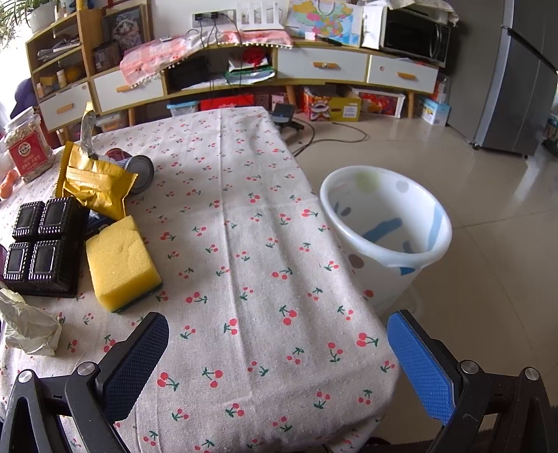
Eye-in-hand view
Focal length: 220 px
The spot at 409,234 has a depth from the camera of 13.7 inches.
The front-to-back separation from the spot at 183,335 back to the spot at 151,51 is 26.6 inches.
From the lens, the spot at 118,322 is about 7.4 inches away.
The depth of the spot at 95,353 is 6.3 inches.
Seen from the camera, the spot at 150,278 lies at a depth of 8.0 inches.
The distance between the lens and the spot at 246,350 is 7.1 inches.
